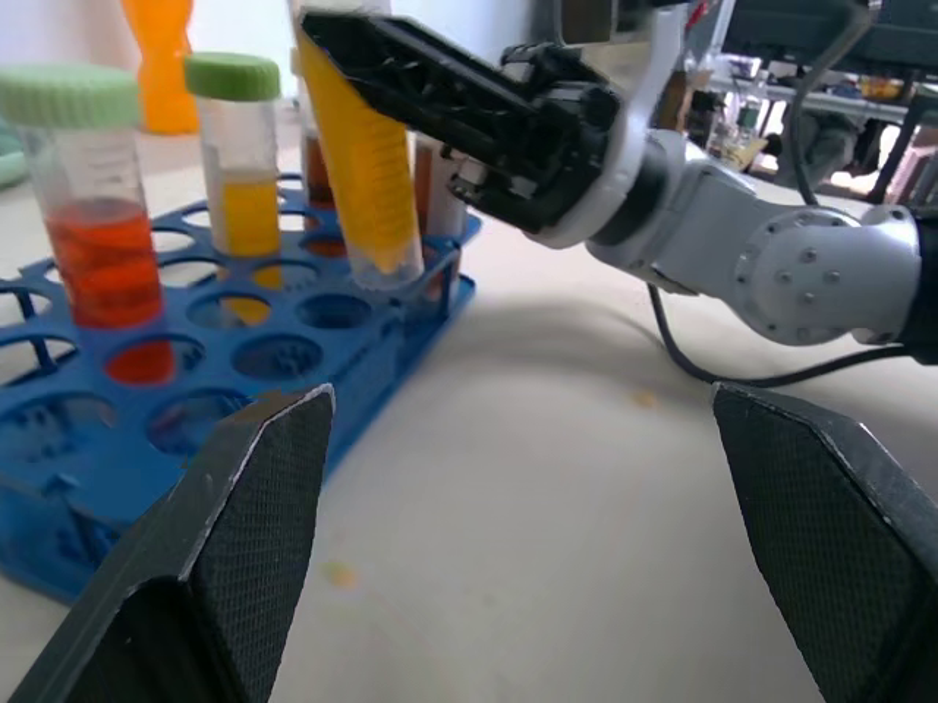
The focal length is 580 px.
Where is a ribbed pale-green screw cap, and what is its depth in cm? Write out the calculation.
Location: (220, 76)
Edges: (185, 77), (279, 77)
Span in pixels = 279 - 185 = 94 px
True span ≈ 3.3 cm
Depth = focal length · true span / span in pixels = 580 · 3.3 / 94 = 20.4 cm
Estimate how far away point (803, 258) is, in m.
0.226
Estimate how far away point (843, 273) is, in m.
0.223
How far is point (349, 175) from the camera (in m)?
0.198
